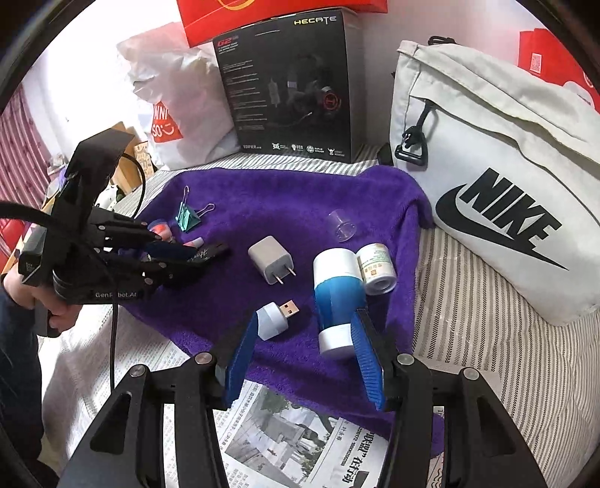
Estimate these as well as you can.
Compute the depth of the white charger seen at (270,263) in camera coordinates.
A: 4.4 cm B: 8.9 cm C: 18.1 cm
C
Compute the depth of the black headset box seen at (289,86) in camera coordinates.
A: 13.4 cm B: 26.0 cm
B
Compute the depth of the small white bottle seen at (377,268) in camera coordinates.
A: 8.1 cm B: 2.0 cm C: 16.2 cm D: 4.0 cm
C
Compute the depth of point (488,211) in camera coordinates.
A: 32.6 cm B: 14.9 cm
B
